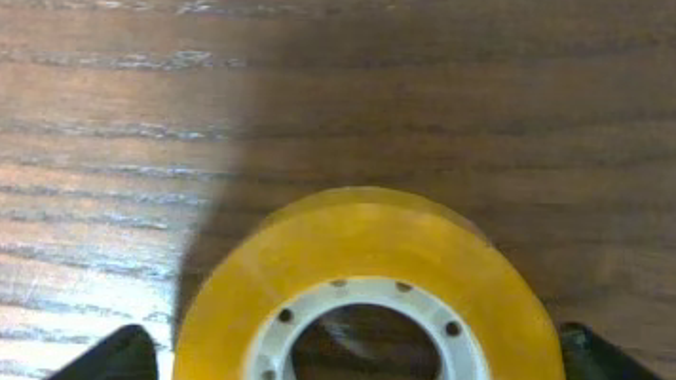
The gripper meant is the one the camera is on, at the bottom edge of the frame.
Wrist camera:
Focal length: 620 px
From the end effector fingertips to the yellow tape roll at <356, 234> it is 2.6 cm.
